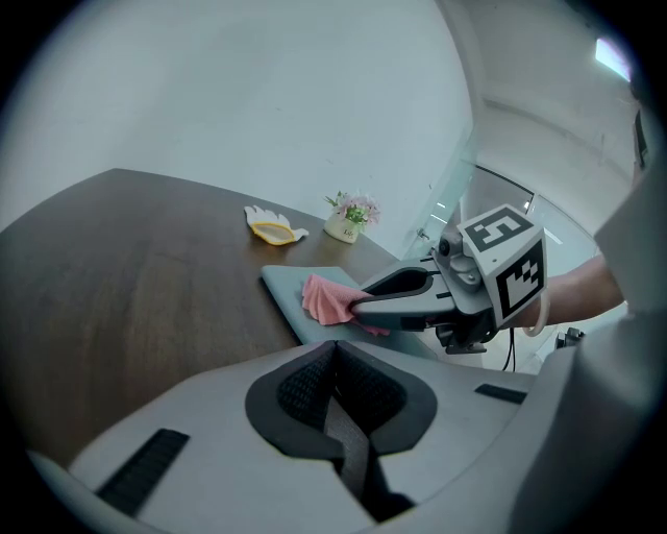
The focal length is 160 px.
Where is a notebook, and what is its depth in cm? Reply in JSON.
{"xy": [283, 284], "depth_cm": 18.0}
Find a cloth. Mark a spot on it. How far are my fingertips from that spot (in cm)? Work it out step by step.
Where the fingertips would meet: at (348, 339), depth ≈ 11.0 cm
Cloth: at (327, 300), depth ≈ 15.8 cm
Forward = object depth - fingertip depth = 15.8 - 11.0 = 4.8 cm
Right of the fingertips ≈ -1.8 cm
Down from the fingertips ≈ -1.9 cm
Total distance = √(forward² + right² + down²) = √(4.8² + (-1.8)² + (-1.9)²) = 5.5 cm
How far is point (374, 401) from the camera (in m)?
0.069
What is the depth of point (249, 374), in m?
0.057
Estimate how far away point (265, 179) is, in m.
0.507
